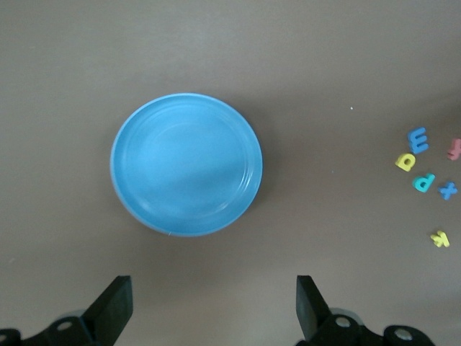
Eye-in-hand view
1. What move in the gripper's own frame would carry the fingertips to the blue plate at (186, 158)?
5.3 centimeters left, then 6.7 centimeters up, then 22.1 centimeters forward
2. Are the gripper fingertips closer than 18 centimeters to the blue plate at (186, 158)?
nope
